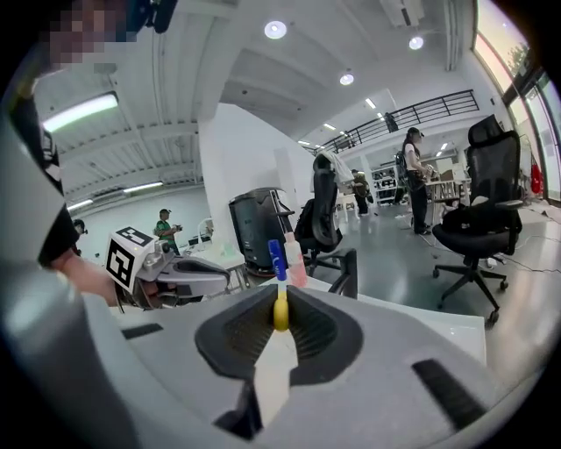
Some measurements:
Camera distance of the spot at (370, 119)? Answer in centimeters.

409.9 cm.

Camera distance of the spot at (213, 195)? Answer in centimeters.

171.4 cm.

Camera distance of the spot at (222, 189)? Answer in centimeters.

176.6 cm.

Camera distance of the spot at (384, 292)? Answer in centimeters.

88.1 cm.

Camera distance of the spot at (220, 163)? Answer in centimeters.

174.5 cm.

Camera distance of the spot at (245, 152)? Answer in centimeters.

264.2 cm.

